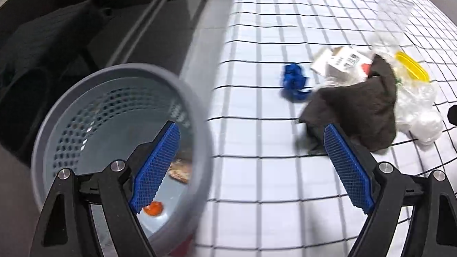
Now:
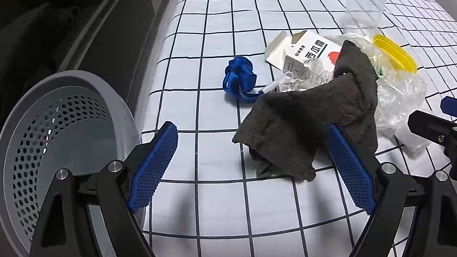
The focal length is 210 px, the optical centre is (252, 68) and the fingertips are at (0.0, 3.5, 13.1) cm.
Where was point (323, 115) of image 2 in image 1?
[360, 105]
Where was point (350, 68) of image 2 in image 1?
[378, 73]
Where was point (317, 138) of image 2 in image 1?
[353, 125]
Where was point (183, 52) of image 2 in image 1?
[242, 57]
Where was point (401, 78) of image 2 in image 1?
[416, 85]
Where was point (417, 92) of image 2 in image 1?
[428, 97]
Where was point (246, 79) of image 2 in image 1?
[300, 80]
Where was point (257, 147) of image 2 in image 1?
[311, 128]
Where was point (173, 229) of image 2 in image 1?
[238, 195]
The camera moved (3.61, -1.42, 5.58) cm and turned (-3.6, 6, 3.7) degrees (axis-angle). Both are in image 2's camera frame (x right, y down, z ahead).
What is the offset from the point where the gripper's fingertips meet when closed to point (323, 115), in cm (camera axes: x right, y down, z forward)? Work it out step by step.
Same point in image 1: (360, 105)
Lens distortion: too large to triangulate
Estimated depth ≈ 12.9 cm
Right of the camera ≈ 4.7 cm
Down from the camera ≈ 3.1 cm
From the fingertips = (right, down, depth) - fingertips = (4.7, 3.1, 12.9) - (0.0, 3.5, 13.1) = (4.7, -0.4, -0.2) cm
Between the fingers? maybe
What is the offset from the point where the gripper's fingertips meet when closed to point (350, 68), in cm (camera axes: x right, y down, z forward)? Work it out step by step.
Same point in image 1: (378, 73)
Lens distortion: large, but it mostly cancels out here
With the camera's turn undone = (378, 73) rotated by (3.6, -6, -3.7) degrees = (350, 53)
Disparity in y = 53 - 68 = -15 px
Pixels from centre = 53 - 68 = -15 px
Depth = (focal length * move down - pixels from centre * move ahead) / disparity = (210 * (-1.42) - (-15) * 5.58) / (-15) = (-298.2 - (-83.7)) / (-15) = -214.5 / (-15) = 14.3 cm
Right of the camera ≈ 7.3 cm
Down from the camera ≈ 0.0 cm
From the fingertips = (right, down, depth) - fingertips = (7.3, 0.0, 14.3) - (0.0, 3.5, 13.1) = (7.3, -3.5, 1.2) cm
Between the fingers? no
